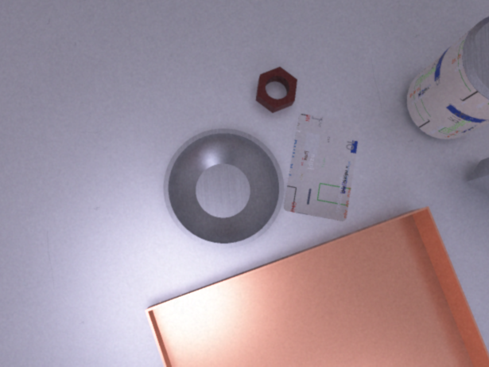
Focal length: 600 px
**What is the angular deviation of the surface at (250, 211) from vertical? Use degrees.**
around 58 deg

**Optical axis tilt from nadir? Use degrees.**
around 8 deg

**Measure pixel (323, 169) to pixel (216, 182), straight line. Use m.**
around 0.09 m

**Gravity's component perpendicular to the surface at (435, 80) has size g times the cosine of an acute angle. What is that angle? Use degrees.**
around 90 deg

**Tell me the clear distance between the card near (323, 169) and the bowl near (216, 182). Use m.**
around 0.02 m

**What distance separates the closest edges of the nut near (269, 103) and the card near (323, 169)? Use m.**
around 0.01 m

